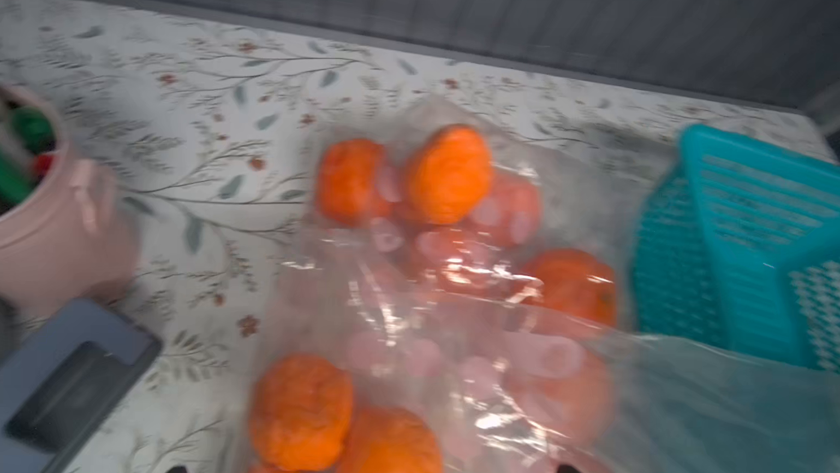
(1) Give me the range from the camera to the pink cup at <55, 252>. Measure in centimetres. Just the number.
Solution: 21.3
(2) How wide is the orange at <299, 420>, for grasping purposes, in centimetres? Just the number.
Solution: 6.0
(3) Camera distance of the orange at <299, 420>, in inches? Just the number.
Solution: 8.3
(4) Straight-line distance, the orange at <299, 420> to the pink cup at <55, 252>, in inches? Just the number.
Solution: 6.6
